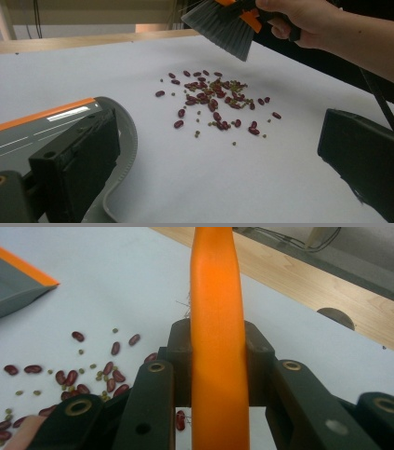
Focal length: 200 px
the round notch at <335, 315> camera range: 0.251 m
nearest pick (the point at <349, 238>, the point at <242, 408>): The point at <242, 408>
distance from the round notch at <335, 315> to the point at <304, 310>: 0.047 m
